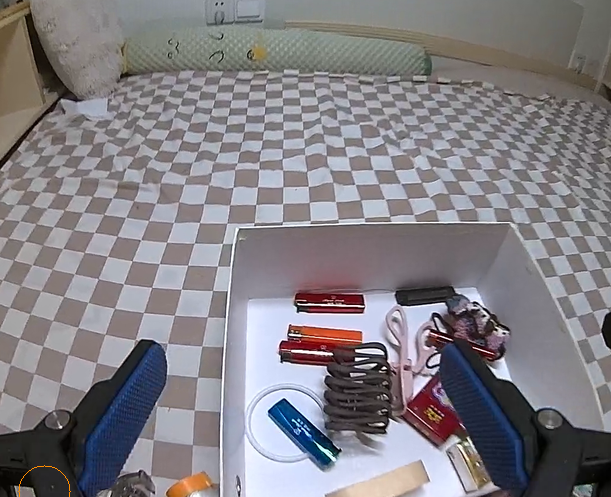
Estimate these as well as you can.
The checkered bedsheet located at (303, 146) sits 25.1 inches from the camera.
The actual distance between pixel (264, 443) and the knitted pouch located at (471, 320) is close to 10.1 inches.
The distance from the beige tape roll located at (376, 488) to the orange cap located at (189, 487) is 6.1 inches.
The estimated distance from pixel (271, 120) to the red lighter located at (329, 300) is 17.9 inches.
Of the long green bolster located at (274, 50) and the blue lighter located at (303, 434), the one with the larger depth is the long green bolster.
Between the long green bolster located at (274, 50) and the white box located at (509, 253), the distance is 31.9 inches.
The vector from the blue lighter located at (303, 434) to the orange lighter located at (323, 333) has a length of 4.6 inches.
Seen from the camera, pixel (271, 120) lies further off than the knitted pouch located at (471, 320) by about 13.5 inches.
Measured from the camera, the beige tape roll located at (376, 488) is 9.6 inches away.
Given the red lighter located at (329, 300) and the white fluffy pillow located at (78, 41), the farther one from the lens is the white fluffy pillow.
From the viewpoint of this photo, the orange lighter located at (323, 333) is 15.1 inches away.
